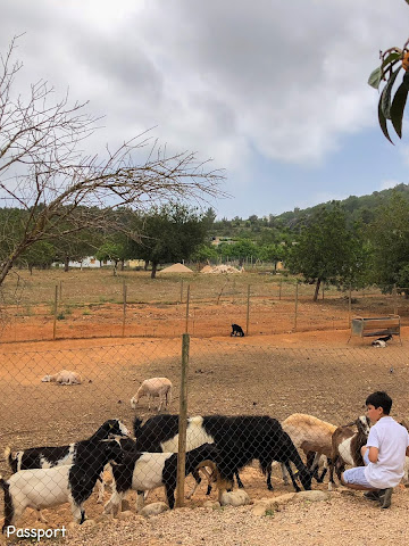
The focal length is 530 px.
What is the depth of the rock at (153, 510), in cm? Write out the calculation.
Opposite edges: (139, 513), (167, 505)
Physical size: about 29.7 cm
Size in the image = sqrt((167 - 139)^2 + (513 - 505)^2) = 29 px
Distance = focal length * physical size / size in the image = 530 * 29.7 / 29 = 542.8 cm
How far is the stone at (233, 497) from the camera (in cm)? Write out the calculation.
Opposite edges: (219, 501), (249, 496)
Physical size: about 31.0 cm
Size in the image = sqrt((249 - 219)^2 + (501 - 496)^2) = 30 px
Distance = focal length * physical size / size in the image = 530 * 31.0 / 30 = 547.7 cm
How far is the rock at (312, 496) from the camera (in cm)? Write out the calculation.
Opposite edges: (294, 496), (330, 496)
Physical size: about 36.0 cm
Size in the image = 330 - 294 = 36 px
Distance = focal length * physical size / size in the image = 530 * 36.0 / 36 = 530.0 cm
